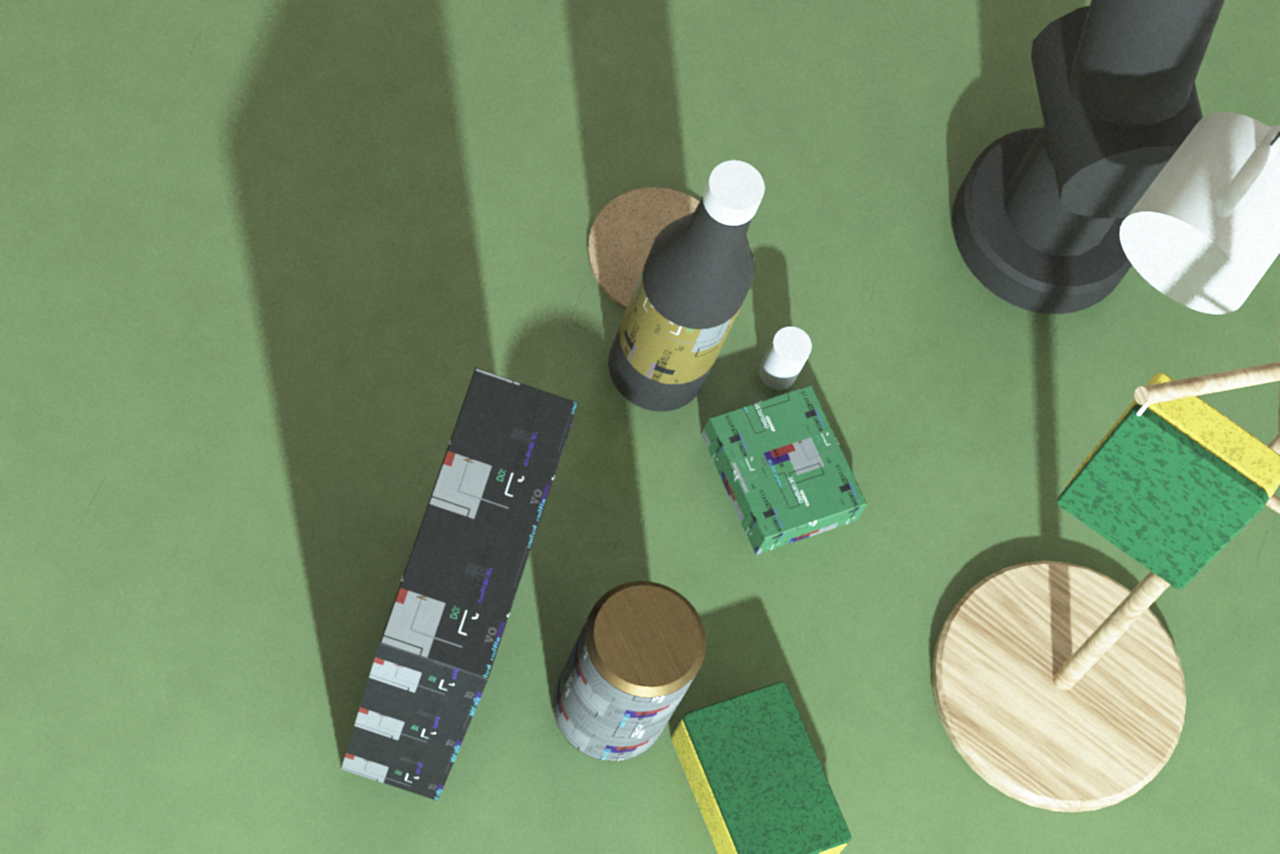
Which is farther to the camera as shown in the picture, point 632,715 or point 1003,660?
point 1003,660

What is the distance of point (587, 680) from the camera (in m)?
1.63

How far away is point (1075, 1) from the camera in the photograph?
198.2 cm

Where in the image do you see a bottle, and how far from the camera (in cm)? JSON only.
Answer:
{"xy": [688, 295], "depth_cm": 167.6}

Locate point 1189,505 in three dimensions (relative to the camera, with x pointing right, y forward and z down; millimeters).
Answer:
(238, 1308, 34)

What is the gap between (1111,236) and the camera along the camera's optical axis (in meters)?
1.87

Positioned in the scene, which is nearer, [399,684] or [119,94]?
[399,684]

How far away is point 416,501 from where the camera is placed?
69.11 inches

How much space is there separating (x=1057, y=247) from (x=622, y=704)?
43.5 centimetres

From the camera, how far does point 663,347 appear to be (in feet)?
5.68

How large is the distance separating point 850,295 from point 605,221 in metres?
0.16

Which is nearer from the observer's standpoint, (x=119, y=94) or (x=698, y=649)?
(x=698, y=649)

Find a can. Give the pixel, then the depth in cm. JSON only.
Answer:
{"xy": [628, 670], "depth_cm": 160.6}

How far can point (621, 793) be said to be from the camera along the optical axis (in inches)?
67.19

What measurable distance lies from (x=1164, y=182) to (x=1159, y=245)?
1.32 inches

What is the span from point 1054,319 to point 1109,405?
65 millimetres

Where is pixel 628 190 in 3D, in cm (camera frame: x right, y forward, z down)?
(-0.7, 186.4, -14.6)

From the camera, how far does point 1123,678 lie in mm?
1776

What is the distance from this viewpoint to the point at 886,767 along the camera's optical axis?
5.714ft
